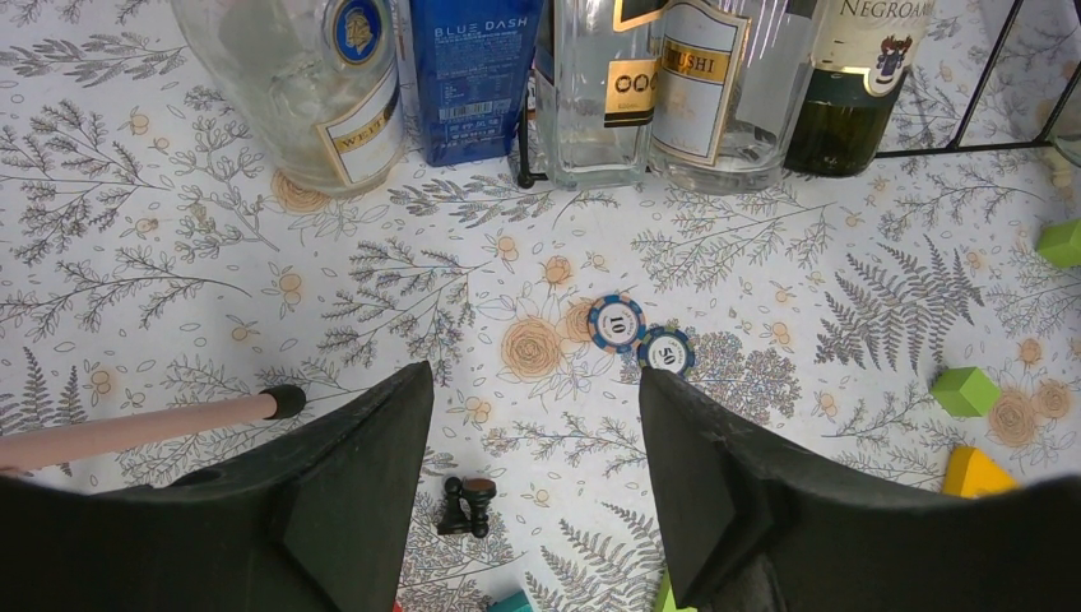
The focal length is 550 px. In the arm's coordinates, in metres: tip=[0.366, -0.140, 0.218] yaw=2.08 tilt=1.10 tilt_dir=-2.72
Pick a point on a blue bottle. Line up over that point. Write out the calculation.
Blue bottle: pixel (474, 35)
Going straight down, the gripper lands at: (484, 410)
Offset right in the image: about -0.018 m
Offset up in the image: about 0.159 m
Image right, in the arm's axes = (cos(yaw), sin(yaw)) = (cos(2.08), sin(2.08)) = (-0.487, 0.873)
Image up, in the arm's axes = (-sin(yaw), cos(yaw)) = (-0.873, -0.487)
Move = offset right * image right + offset up * image up = -0.018 * (-0.487, 0.873) + 0.159 * (-0.873, -0.487) = (-0.130, -0.093) m
New position = tip + move = (0.366, -0.140) + (-0.130, -0.093) = (0.236, -0.233) m
Distance to move = sqrt((-0.130)^2 + (-0.093)^2) = 0.160 m
Lined up already (within 0.02 m)? 0.160 >= 0.02, so no
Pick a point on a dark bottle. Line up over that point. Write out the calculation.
Dark bottle: pixel (872, 32)
Going straight down, the gripper lands at: (484, 410)
Offset right in the image: about 0.207 m
Offset up in the image: about 0.210 m
Image right, in the arm's axes = (cos(yaw), sin(yaw)) = (cos(2.08), sin(2.08)) = (-0.487, 0.873)
Image up, in the arm's axes = (-sin(yaw), cos(yaw)) = (-0.873, -0.487)
Move = offset right * image right + offset up * image up = 0.207 * (-0.487, 0.873) + 0.210 * (-0.873, -0.487) = (-0.284, 0.078) m
New position = tip + move = (0.366, -0.140) + (-0.284, 0.078) = (0.082, -0.062) m
Distance to move = sqrt((-0.284)^2 + 0.078^2) = 0.295 m
Lined up already (within 0.02 m)? 0.295 >= 0.02, so no
